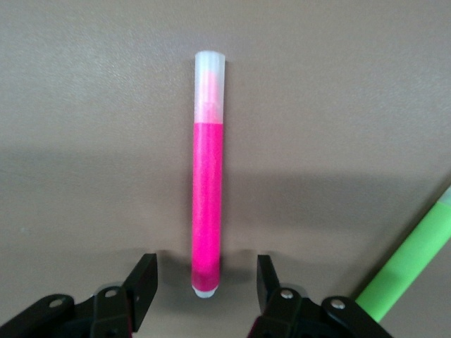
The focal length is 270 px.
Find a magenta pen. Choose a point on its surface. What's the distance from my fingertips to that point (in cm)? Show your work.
Where the fingertips would meet: at (209, 269), depth: about 16.4 cm
Magenta pen: at (208, 198), depth: about 14.3 cm
Ahead = object depth - fingertip depth = 14.3 - 16.4 = -2.1 cm
Right of the fingertips: about 0.1 cm
Down from the fingertips: about -4.5 cm
Distance = sqrt(ahead^2 + right^2 + down^2) = sqrt((-2.1)^2 + 0.1^2 + (-4.5)^2) = 5.0 cm
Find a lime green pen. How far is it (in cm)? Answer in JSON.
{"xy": [409, 265], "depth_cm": 15.2}
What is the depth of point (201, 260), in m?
0.15
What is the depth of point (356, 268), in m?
0.16
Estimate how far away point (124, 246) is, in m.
0.16
